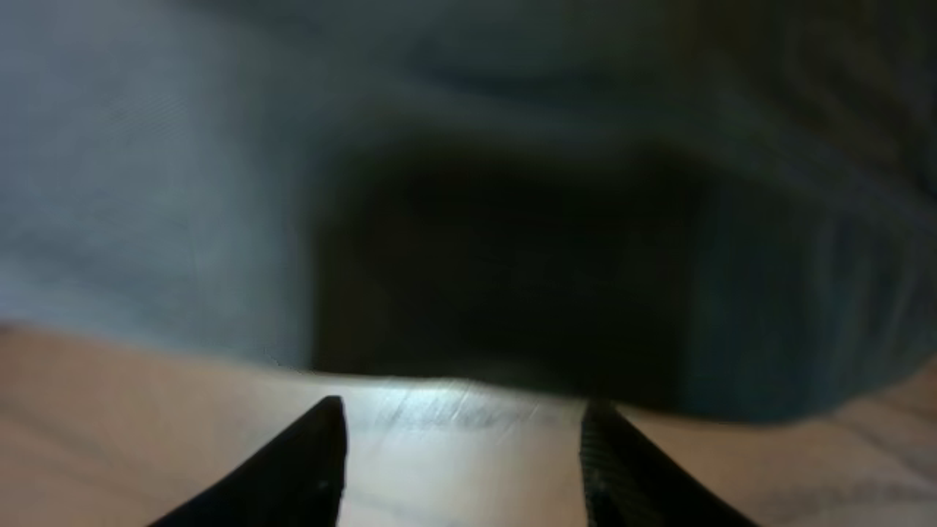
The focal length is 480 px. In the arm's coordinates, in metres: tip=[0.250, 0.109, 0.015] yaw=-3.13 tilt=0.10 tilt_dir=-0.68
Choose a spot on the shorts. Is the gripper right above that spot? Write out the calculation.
Shorts: pixel (498, 220)
Where the gripper would land: (473, 354)
Gap right in the picture ≈ 0.005 m
Gap up in the picture ≈ 0.036 m
Picture right, in the arm's axes = (cos(yaw), sin(yaw)) = (cos(-3.13), sin(-3.13)) = (-1.000, -0.012)
Picture up, in the arm's axes = (-sin(yaw), cos(yaw)) = (0.012, -1.000)
Move = gap right × picture right + gap up × picture up = 0.005 × (-1.000, -0.012) + 0.036 × (0.012, -1.000) = (-0.005, -0.036) m
New position = tip + move = (0.250, 0.109) + (-0.005, -0.036) = (0.245, 0.073) m
Distance to move = √((-0.005)² + (-0.036)²) = 0.036 m
Lined up (within 0.02 m)? 0.036 ≥ 0.02, so no
